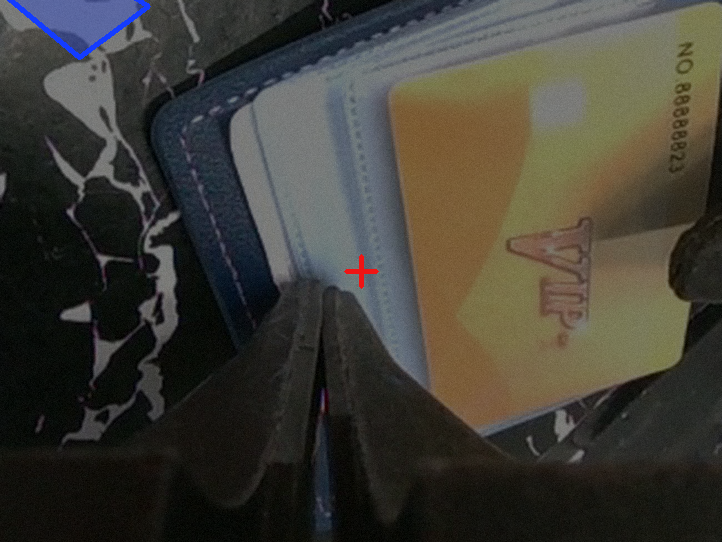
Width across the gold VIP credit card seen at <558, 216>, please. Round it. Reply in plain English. Probably around 5 centimetres.
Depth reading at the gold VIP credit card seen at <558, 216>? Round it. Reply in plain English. I'd say 14 centimetres.
